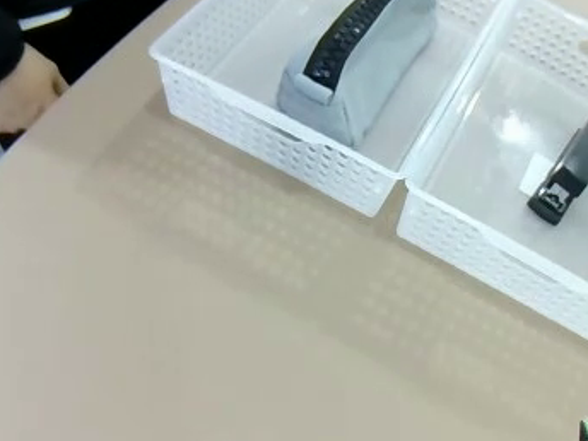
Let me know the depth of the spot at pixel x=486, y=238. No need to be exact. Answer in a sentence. Seen from the camera, the spot at pixel x=486, y=238 lies at a depth of 0.41 m.
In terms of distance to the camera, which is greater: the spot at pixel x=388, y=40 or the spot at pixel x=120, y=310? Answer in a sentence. Of the two, the spot at pixel x=388, y=40 and the spot at pixel x=120, y=310, the farther is the spot at pixel x=388, y=40.
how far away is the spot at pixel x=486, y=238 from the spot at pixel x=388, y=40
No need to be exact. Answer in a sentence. Between the spot at pixel x=388, y=40 and the spot at pixel x=486, y=238, the distance is 0.20 m.
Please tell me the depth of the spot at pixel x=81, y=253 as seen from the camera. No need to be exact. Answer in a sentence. From where the picture was taken, the spot at pixel x=81, y=253 is about 0.44 m away.
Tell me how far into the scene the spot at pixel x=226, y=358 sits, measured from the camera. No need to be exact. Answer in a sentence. From where the picture was taken, the spot at pixel x=226, y=358 is about 0.42 m away.
